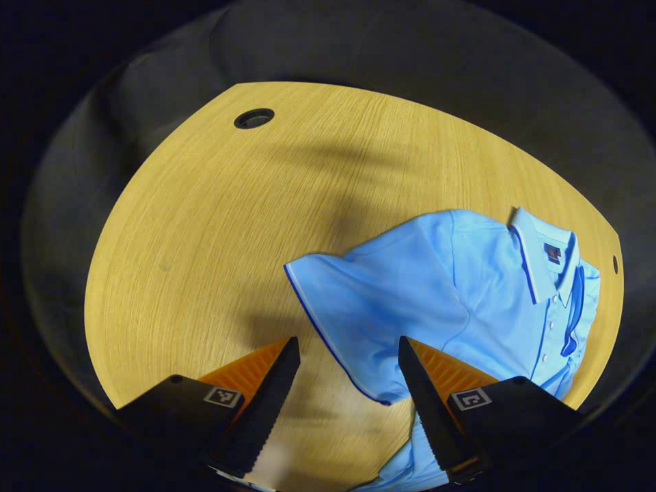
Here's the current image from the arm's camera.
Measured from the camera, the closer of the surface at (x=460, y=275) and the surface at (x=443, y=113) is the surface at (x=460, y=275).
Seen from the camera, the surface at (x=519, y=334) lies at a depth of 142 mm.
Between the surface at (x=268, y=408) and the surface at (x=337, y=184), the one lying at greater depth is the surface at (x=337, y=184).
